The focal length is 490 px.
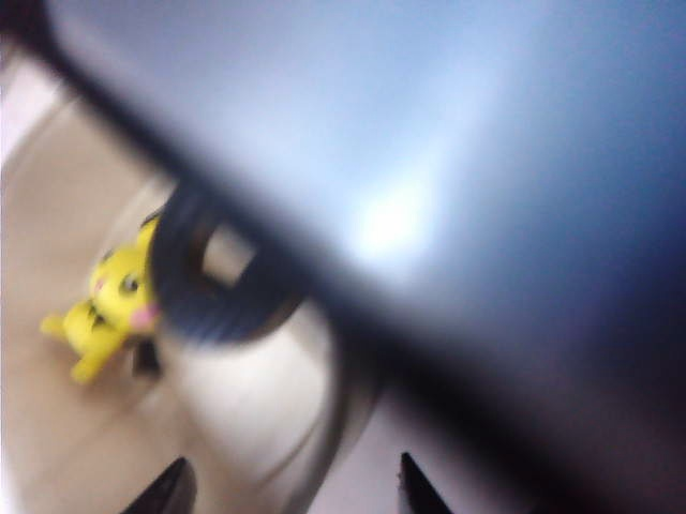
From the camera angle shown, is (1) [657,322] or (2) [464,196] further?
(2) [464,196]

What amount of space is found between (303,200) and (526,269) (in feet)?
0.237

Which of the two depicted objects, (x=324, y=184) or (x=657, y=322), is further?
(x=324, y=184)

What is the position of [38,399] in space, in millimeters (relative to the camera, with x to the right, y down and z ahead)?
(-96, 45, 151)

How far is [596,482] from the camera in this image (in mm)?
106

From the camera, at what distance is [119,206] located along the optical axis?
0.670 ft

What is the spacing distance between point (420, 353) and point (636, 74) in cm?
8.7

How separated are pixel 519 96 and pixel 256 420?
4.78 inches

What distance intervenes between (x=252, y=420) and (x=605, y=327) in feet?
0.340

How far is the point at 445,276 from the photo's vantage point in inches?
5.19

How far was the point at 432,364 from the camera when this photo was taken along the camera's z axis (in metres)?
0.129

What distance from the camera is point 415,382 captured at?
0.426ft

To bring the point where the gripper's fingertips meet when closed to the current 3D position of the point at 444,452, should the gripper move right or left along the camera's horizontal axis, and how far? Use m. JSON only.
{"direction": "right", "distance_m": 0.033}

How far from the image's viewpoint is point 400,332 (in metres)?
0.133

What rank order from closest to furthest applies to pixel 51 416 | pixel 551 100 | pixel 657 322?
pixel 657 322 < pixel 551 100 < pixel 51 416

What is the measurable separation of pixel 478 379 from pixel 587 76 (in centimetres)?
8.2

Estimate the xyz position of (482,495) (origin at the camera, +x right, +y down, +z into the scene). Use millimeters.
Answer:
(32, 57, 117)

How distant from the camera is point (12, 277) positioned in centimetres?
18.4

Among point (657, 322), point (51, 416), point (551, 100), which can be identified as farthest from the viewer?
point (51, 416)

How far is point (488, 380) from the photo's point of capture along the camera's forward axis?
0.121 meters

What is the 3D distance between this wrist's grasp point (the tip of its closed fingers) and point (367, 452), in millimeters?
42

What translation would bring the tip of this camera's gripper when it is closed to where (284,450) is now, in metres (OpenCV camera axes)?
(-0.010, 0.020, 0.049)

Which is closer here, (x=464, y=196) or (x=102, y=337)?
(x=464, y=196)

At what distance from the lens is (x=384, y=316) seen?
13.5 cm

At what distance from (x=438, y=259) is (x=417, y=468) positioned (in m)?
0.060

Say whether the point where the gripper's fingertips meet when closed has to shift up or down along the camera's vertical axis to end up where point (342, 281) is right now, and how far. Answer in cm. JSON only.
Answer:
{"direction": "up", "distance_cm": 3.0}

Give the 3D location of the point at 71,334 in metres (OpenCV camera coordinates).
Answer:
(-0.097, 0.028, 0.171)
